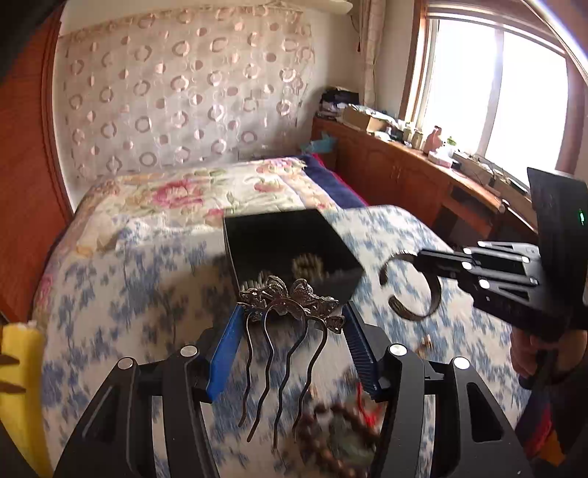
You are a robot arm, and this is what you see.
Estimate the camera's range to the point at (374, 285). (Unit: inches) roughly 11.3 inches
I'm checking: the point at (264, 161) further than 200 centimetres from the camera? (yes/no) no
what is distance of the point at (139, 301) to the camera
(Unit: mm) roughly 219 millimetres
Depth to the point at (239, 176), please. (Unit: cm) roughly 117.2 centimetres
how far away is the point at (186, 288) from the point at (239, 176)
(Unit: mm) roughly 1044 millimetres
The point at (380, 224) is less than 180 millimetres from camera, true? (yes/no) no
